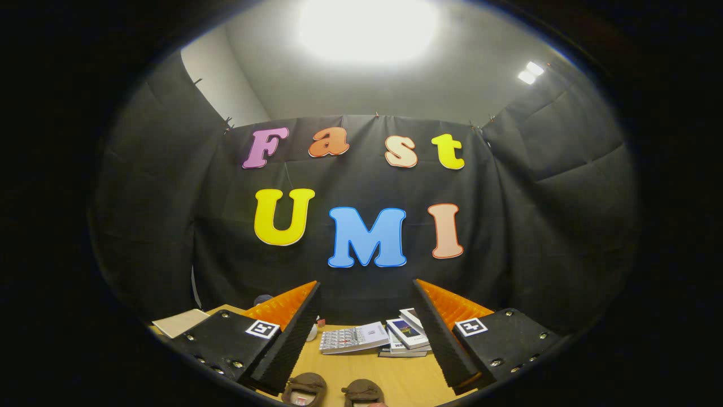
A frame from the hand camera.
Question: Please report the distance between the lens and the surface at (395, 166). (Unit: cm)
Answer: 90.6 cm

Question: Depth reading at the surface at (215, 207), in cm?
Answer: 79.8 cm

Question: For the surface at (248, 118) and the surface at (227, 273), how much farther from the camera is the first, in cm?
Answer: 80.8 cm

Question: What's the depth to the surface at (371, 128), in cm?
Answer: 97.9 cm

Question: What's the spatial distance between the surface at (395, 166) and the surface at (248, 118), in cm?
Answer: 186.5 cm

